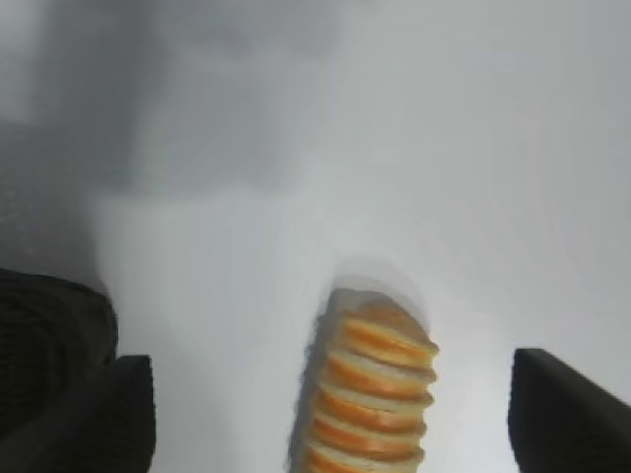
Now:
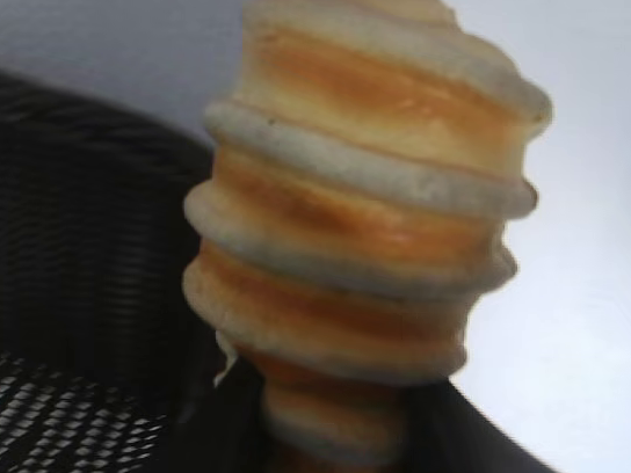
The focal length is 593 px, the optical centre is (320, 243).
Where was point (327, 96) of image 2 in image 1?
moved
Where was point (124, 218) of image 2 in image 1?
out of view
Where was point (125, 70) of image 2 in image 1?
out of view
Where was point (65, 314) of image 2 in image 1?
out of view
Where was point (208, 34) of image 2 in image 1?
out of view
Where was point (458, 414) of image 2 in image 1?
on the gripper
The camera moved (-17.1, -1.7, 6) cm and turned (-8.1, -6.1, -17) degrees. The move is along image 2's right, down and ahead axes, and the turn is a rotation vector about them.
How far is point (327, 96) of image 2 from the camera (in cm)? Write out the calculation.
In image 1: it moved, so can't triangulate
Depth ≈ 9.0 cm
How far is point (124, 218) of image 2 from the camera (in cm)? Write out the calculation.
In image 1: out of view, so can't triangulate
Depth ≈ 27.7 cm
